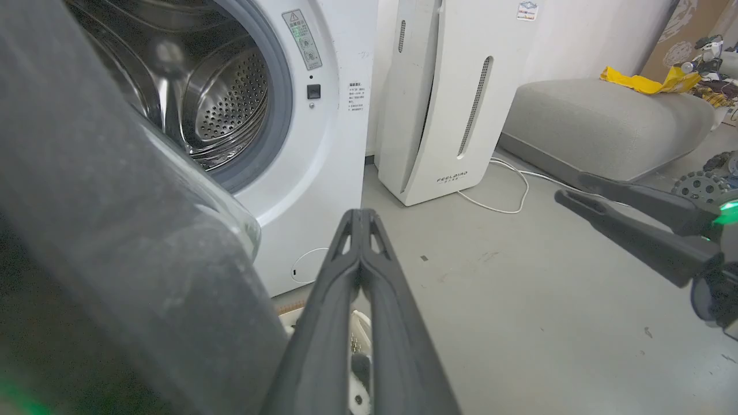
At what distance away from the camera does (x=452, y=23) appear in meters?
0.65

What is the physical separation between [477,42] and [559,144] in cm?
84.2

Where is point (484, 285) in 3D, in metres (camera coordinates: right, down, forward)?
(0.327, 0.233, 0.773)

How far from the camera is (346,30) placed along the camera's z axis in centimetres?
40.1

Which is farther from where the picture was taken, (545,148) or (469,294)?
(545,148)

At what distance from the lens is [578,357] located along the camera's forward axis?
2.035 ft

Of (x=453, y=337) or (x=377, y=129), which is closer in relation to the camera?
(x=453, y=337)

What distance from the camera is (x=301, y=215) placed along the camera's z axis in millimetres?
557

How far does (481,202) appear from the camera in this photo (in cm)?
109.7

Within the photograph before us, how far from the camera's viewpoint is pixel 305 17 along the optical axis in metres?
0.38

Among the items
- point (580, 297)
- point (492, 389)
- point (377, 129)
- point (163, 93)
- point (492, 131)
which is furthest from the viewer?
point (377, 129)

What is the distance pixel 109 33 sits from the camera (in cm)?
54.2

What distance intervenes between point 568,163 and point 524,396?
1.09m

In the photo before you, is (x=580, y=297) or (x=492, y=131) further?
(x=492, y=131)

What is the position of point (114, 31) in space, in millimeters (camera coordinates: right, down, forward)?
(-511, -344, 545)

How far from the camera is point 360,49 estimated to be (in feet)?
1.40

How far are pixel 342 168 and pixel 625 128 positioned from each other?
1.19 meters

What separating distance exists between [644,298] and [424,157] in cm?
75.7

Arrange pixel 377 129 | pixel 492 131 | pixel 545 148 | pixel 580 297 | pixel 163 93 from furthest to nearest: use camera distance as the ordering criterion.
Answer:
1. pixel 545 148
2. pixel 377 129
3. pixel 492 131
4. pixel 580 297
5. pixel 163 93

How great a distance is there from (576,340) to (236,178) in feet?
2.73

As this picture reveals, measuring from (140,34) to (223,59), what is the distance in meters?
0.17

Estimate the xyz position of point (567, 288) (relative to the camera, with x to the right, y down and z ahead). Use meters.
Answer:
(0.571, 0.250, 0.783)

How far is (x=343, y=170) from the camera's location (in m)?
0.54
